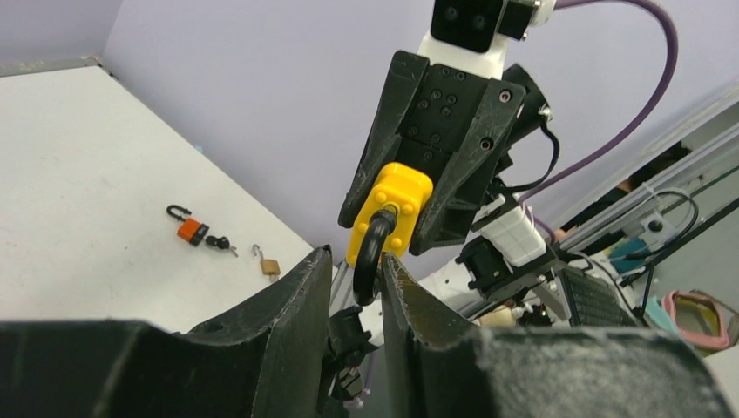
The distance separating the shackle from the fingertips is 0.6 inches.
